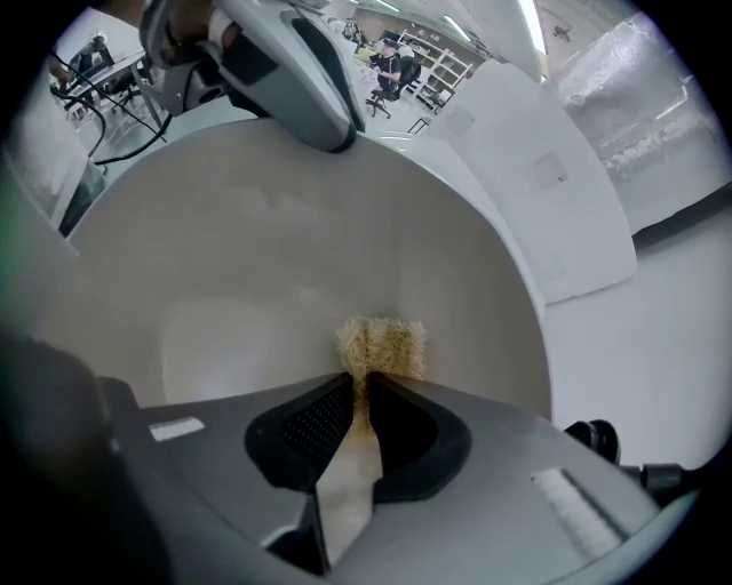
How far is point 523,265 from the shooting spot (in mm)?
265

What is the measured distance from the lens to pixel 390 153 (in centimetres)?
7.7

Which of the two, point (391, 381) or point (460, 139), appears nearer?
point (391, 381)

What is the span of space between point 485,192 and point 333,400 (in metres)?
0.42

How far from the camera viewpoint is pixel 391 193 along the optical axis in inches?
3.55

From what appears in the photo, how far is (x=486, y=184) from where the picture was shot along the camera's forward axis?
0.29 m

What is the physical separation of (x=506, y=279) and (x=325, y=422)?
0.11m

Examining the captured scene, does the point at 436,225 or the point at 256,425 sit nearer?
the point at 256,425

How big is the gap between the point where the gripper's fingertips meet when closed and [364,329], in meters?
0.03

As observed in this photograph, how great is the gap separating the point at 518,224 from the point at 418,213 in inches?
13.97

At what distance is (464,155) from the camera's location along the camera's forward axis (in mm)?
290

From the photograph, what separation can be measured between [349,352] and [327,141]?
128 mm

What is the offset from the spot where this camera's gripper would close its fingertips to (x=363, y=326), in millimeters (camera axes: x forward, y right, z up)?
(10, 7, 26)

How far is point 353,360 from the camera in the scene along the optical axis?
0.11 metres

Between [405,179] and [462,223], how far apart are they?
3.8 cm

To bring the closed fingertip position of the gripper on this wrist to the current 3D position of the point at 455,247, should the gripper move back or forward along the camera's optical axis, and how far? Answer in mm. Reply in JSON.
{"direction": "back", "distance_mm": 24}

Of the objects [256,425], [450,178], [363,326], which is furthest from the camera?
[450,178]

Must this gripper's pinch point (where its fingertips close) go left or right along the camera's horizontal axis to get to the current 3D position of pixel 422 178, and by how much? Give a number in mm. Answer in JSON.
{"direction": "right", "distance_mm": 38}

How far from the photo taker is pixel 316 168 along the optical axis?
9.3cm

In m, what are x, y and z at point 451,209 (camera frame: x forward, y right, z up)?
(0.077, 0.044, 0.039)

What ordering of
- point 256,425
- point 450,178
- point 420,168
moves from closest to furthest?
point 256,425 → point 420,168 → point 450,178

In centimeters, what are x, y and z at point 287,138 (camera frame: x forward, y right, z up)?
(8.2, -4.7, 9.3)

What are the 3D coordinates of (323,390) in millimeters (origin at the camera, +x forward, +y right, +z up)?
(82, -22, -55)

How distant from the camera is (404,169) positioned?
0.261ft

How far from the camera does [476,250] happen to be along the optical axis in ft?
0.24

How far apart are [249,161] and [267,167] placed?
0.01 metres
